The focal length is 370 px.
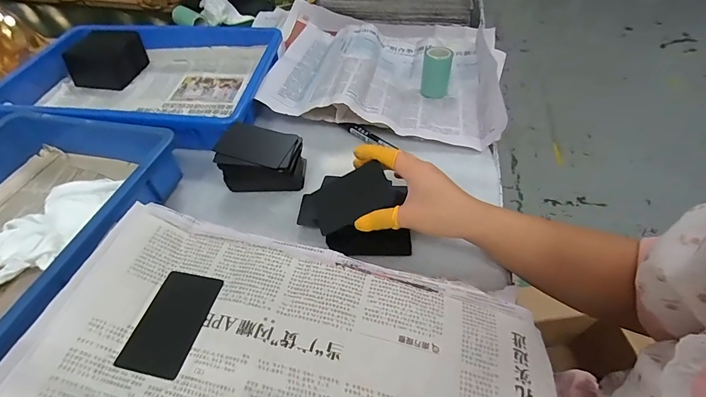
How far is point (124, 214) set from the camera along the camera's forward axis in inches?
14.49

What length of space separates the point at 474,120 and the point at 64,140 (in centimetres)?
54.2

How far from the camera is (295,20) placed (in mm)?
689

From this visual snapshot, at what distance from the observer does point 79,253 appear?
0.333m

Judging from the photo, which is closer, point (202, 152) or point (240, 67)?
point (202, 152)

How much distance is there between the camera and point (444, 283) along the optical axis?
347 millimetres

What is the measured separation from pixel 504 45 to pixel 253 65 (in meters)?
1.897

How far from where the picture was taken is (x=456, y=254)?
395mm

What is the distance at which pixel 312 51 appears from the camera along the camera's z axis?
24.84 inches

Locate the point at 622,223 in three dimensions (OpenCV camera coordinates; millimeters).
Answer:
(954, 89, 1321)

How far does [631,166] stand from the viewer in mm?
1422

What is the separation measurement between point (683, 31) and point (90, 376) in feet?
8.987

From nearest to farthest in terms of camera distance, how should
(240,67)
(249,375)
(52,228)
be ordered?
(249,375) → (52,228) → (240,67)

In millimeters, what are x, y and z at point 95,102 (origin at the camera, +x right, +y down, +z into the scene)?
(-401, -150, 581)

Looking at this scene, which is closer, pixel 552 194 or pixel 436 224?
pixel 436 224

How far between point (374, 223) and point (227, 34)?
0.448m

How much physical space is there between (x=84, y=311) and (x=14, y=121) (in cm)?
31.2

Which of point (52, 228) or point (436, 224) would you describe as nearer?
point (436, 224)

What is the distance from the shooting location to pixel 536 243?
0.343m

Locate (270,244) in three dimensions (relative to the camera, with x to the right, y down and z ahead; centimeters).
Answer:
(-8.0, 4.5, 36.4)

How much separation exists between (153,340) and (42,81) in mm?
491

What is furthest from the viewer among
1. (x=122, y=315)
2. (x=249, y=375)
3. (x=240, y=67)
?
(x=240, y=67)

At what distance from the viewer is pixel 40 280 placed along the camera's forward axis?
0.312 metres
